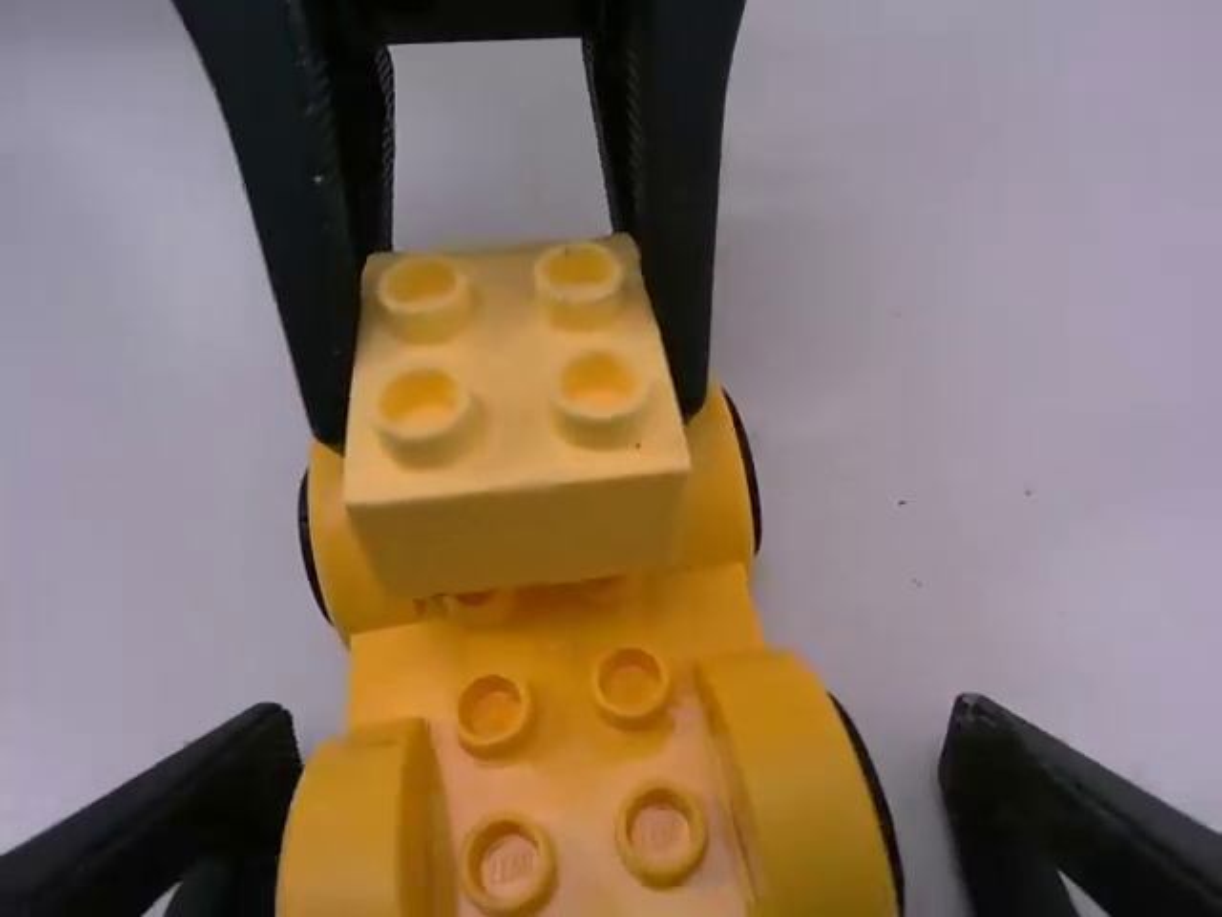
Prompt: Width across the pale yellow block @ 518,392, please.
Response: 3.2 centimeters

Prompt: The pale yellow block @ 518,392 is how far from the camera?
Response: 7.6 centimeters

